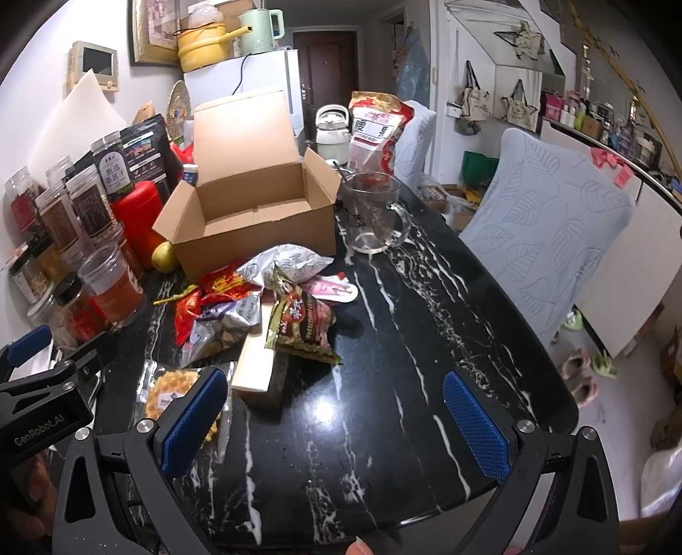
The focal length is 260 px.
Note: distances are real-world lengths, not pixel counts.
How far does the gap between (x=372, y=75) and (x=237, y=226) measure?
138.41 inches

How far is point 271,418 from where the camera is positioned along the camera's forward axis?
0.750 feet

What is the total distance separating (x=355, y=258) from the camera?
0.398 metres

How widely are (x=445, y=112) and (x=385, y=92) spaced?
4.834ft

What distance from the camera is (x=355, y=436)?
214mm

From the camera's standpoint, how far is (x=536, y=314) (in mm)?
508

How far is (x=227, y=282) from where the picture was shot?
1.072 ft

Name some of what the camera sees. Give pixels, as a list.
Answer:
- cardboard box [256, 222]

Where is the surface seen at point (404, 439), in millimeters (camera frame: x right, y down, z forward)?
(63, 135, 208)

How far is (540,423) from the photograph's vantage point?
0.627ft

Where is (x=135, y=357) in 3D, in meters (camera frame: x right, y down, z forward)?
(-0.276, 0.090, 0.276)

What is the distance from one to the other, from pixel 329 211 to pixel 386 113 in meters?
0.269

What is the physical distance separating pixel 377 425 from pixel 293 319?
125mm

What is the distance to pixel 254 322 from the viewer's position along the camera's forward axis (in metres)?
0.246

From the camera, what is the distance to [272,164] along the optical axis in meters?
0.493

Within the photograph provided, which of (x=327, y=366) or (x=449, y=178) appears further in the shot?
(x=449, y=178)

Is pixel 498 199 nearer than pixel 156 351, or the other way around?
pixel 156 351

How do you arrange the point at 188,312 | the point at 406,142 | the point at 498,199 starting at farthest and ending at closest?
the point at 406,142 > the point at 498,199 > the point at 188,312
